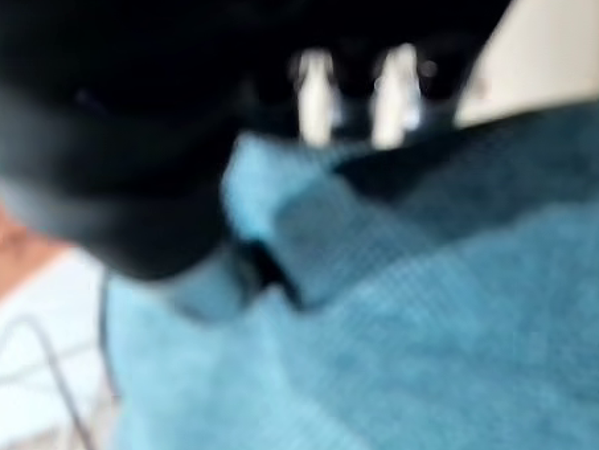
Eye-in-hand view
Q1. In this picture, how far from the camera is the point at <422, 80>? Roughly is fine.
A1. Roughly 10 cm.

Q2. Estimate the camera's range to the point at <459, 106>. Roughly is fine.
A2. Estimated at 10 cm.

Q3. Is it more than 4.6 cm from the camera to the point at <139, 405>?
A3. Yes.

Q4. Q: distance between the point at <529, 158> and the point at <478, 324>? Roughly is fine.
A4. roughly 4 cm

